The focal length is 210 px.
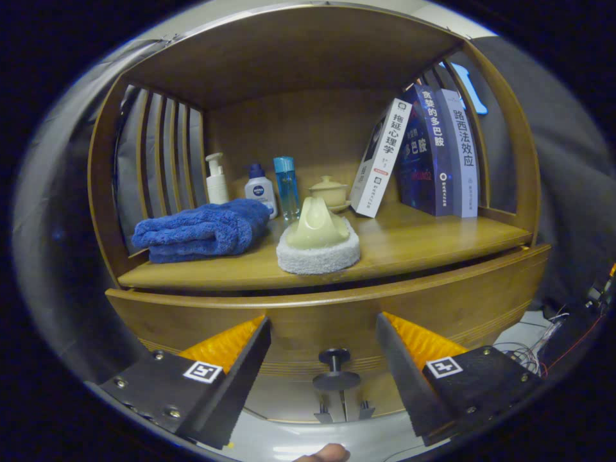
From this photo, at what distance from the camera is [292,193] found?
1.377ft

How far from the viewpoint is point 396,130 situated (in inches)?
11.27

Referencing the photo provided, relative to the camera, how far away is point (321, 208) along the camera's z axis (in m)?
0.183

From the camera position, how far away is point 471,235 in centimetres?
18.7

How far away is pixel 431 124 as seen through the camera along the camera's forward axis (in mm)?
248

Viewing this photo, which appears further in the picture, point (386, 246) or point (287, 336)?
point (386, 246)

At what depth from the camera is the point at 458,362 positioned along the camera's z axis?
5.3cm

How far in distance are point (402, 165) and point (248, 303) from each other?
16.39 inches

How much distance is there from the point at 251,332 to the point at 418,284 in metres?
0.121

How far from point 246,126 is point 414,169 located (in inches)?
16.29

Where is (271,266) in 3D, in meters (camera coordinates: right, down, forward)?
(-0.034, 0.037, 0.190)

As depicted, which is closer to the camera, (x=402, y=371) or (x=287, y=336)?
(x=402, y=371)

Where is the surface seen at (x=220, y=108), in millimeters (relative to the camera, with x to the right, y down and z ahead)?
(-247, -385, 445)

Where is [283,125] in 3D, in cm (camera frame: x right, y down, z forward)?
(-6.4, -29.8, 45.6)

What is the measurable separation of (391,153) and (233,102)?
44.1cm

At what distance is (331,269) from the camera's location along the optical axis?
160 millimetres

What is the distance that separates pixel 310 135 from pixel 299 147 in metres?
0.046

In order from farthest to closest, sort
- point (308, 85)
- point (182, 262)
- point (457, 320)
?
point (308, 85), point (182, 262), point (457, 320)

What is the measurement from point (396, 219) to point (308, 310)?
22.8 cm

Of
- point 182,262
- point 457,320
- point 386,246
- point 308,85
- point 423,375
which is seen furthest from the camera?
point 308,85

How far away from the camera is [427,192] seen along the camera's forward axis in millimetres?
306

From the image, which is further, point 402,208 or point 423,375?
point 402,208

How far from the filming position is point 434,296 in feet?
0.418
